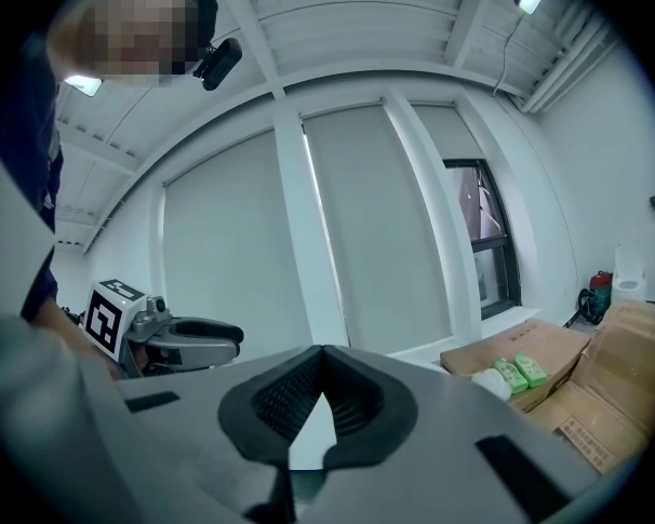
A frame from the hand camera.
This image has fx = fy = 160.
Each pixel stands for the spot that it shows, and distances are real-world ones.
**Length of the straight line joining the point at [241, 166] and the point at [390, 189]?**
About 1233 mm

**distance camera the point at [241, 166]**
About 1175 mm

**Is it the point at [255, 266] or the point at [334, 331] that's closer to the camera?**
The point at [334, 331]

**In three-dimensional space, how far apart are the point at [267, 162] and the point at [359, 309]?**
About 1333 mm

